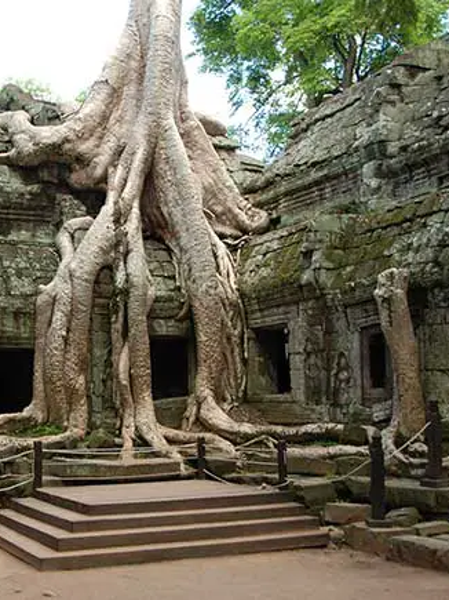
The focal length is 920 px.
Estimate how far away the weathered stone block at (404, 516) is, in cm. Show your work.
Opposite edges: (382, 521), (421, 518)
Actual size ≈ 31.7 cm
Size in pixels = √((421 − 382)² + (521 − 518)²) = 39 px
Distance = focal length × actual size / size in pixels = 920 × 31.7 / 39 = 747.8 cm
